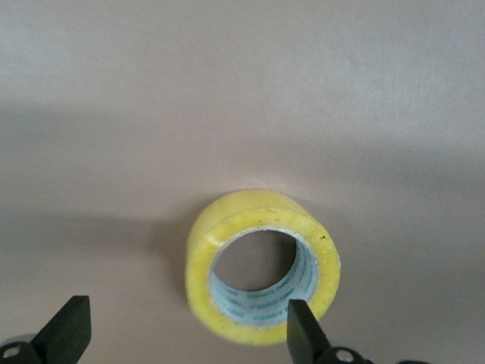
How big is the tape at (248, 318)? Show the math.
Physical size ~ 11.8 cm
Opposite edges: (262, 189), (262, 344)
Apparent size = 344 - 189 = 155 px
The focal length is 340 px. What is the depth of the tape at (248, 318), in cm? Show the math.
Depth = focal length * physical size / apparent size = 340 * 11.8 / 155 = 25.9 cm
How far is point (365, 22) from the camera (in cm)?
24.0
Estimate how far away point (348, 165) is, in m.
0.267
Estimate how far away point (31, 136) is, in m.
0.249
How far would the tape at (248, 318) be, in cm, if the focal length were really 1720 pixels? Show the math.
Depth = focal length * physical size / apparent size = 1720 * 11.8 / 155 = 130.9 cm
